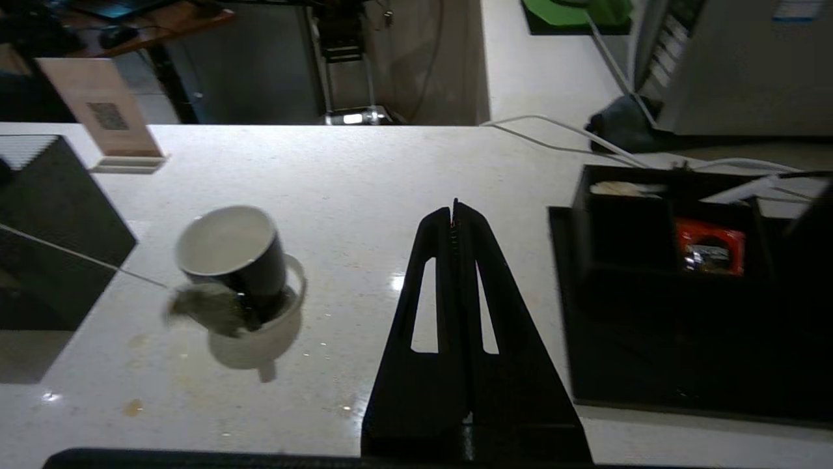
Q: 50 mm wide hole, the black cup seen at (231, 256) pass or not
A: No.
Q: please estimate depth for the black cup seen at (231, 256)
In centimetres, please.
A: 36.7 cm or so.
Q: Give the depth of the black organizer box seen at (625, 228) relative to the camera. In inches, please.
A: Approximately 16.2 in.
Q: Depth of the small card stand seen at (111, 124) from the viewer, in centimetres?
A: That's 60.5 cm.
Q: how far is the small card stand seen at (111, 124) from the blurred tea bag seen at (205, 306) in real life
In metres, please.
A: Estimated: 0.410 m.
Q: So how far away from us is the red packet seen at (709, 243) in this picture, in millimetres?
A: I'd say 396 mm.
